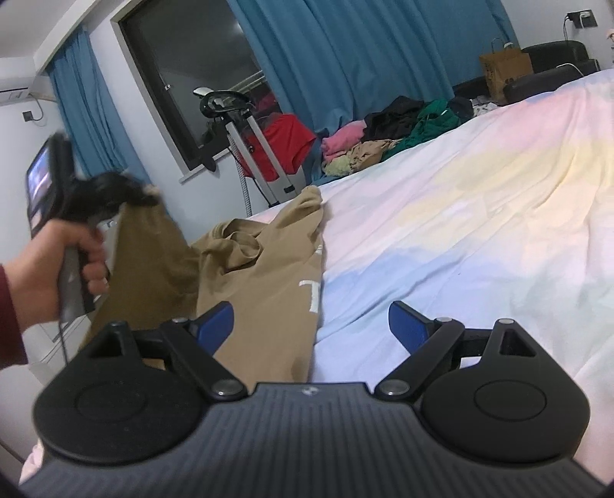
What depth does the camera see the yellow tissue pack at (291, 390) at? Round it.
no yellow tissue pack in view
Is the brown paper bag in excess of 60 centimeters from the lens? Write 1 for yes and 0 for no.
1
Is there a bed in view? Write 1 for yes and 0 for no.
1
